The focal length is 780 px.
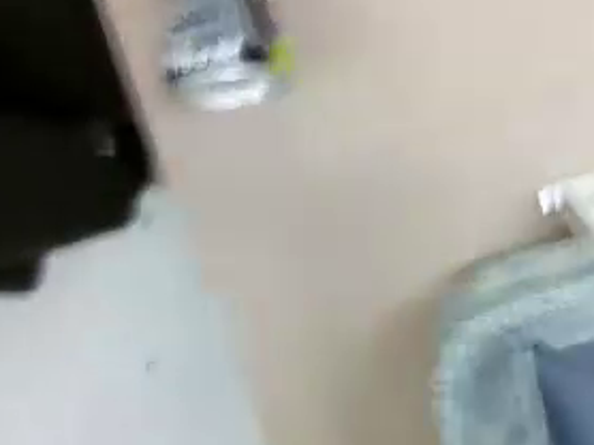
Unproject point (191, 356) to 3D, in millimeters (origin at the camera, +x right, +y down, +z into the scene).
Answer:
(-176, 219, 1262)

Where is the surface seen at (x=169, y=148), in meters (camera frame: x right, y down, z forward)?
(-0.056, -0.034, 0.343)

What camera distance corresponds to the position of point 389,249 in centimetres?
32.6

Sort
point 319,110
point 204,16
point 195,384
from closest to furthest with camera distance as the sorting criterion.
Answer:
point 204,16 → point 319,110 → point 195,384

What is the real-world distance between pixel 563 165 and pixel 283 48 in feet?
0.41

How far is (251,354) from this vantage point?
1.103 ft

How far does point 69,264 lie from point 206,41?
3.548ft

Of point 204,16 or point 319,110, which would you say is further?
point 319,110

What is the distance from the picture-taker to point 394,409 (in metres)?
0.33

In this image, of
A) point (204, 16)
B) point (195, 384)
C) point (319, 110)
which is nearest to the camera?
point (204, 16)

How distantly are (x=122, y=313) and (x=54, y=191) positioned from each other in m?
0.77

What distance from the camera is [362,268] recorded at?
0.33m

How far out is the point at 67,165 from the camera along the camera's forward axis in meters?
0.56

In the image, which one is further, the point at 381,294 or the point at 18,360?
the point at 18,360

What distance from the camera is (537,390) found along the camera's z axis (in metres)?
0.30

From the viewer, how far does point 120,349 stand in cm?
128.4

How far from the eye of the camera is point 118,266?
1285 mm

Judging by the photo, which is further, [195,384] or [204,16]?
[195,384]

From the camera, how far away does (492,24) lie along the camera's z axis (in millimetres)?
320

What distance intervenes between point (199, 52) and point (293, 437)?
169mm

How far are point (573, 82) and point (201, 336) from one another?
1.01 m

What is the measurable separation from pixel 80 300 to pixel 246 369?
1026mm

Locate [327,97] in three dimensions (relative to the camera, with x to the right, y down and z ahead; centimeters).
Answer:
(1.3, -5.4, 33.1)
